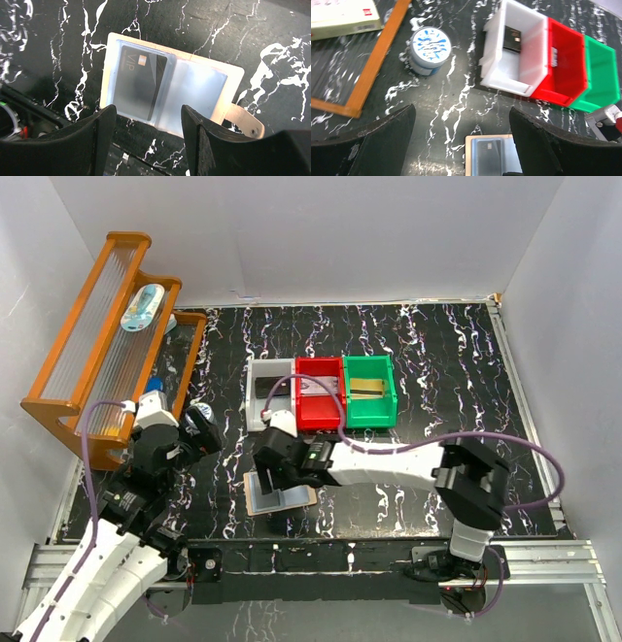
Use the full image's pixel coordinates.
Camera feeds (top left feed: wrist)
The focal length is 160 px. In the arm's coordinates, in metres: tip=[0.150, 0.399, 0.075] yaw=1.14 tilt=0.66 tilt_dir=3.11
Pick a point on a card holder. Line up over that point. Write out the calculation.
Card holder: at (234, 79)
Where the gripper would land: (159, 94)
Gap right in the picture ≈ 0.082 m
Gap up in the picture ≈ 0.022 m
Picture right, in the arm's axes = (cos(yaw), sin(yaw)) = (cos(1.14), sin(1.14)) = (0.418, 0.909)
Picture up, in the arm's axes = (-sin(yaw), cos(yaw)) = (-0.909, 0.418)
Move = gap right * picture right + gap up * picture up = 0.082 * (0.418, 0.909) + 0.022 * (-0.909, 0.418) = (0.014, 0.084) m
Target = tip + move = (0.150, 0.399) + (0.014, 0.084) = (0.164, 0.483) m
Distance to move = sqrt(0.014^2 + 0.084^2) = 0.085 m
Lined up already (within 0.02 m)? 0.085 >= 0.02, so no
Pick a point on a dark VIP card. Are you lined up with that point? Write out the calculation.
Dark VIP card: at (137, 82)
Where the gripper would land: (159, 94)
Gap right in the picture ≈ -0.027 m
Gap up in the picture ≈ 0.014 m
Picture right, in the arm's axes = (cos(yaw), sin(yaw)) = (cos(1.14), sin(1.14)) = (0.418, 0.909)
Picture up, in the arm's axes = (-sin(yaw), cos(yaw)) = (-0.909, 0.418)
Move = gap right * picture right + gap up * picture up = -0.027 * (0.418, 0.909) + 0.014 * (-0.909, 0.418) = (-0.024, -0.019) m
Target = tip + move = (0.150, 0.399) + (-0.024, -0.019) = (0.126, 0.380) m
Distance to move = sqrt((-0.024)^2 + (-0.019)^2) = 0.031 m
Lined up (within 0.02 m)? 0.031 >= 0.02, so no
